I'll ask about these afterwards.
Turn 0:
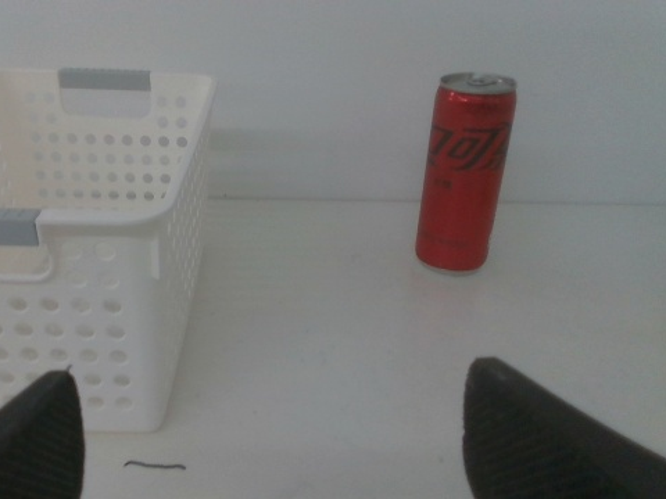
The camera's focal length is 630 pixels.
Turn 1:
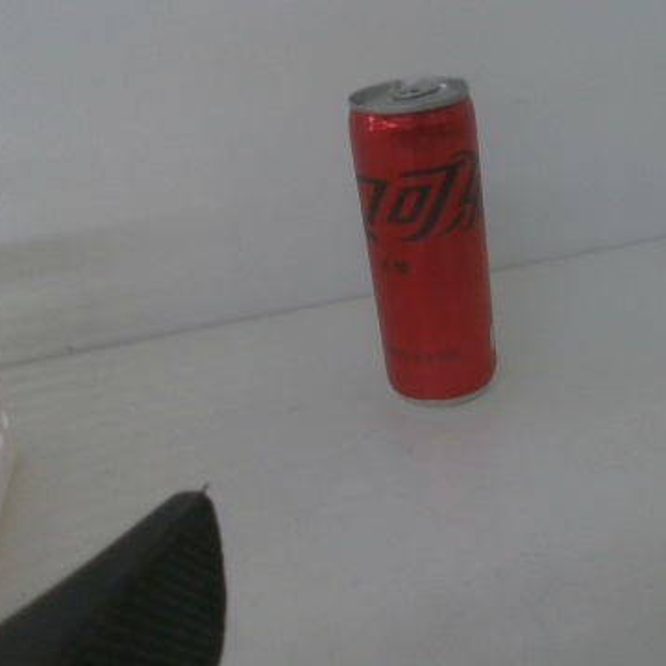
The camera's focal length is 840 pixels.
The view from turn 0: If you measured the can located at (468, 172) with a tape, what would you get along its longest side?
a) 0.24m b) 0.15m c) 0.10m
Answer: b)
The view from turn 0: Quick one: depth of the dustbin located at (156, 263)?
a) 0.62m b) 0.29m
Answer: b)
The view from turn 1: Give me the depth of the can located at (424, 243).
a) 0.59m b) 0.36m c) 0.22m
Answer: b)
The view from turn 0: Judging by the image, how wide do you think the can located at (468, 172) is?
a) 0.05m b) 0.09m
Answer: a)
